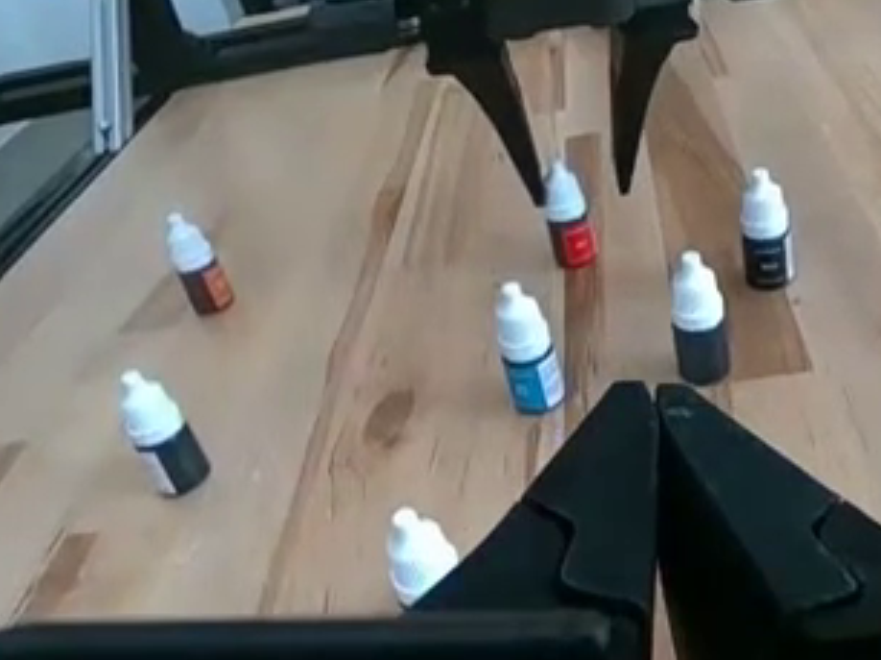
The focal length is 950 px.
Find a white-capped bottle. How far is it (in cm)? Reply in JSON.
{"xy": [770, 269], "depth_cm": 36.5}
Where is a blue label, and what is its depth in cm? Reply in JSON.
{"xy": [534, 376], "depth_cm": 32.8}
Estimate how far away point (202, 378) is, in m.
0.396
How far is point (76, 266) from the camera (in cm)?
51.6
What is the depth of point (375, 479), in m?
0.323
